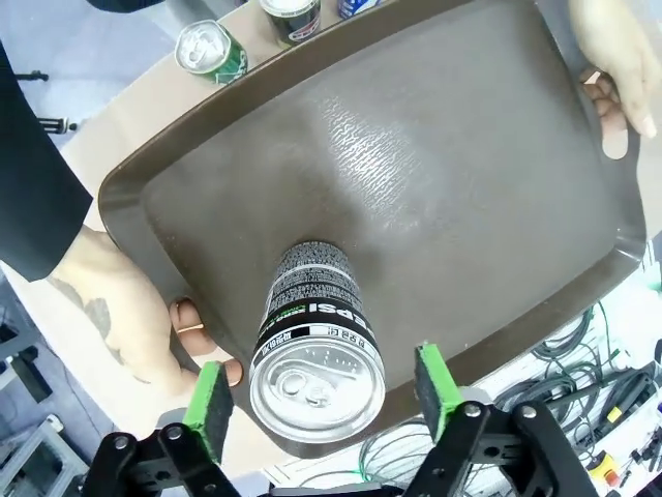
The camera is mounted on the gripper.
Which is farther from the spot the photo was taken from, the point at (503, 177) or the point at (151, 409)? point at (151, 409)
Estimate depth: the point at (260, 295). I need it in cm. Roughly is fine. 29
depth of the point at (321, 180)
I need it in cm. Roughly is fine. 27
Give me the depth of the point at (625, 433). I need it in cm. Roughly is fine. 71
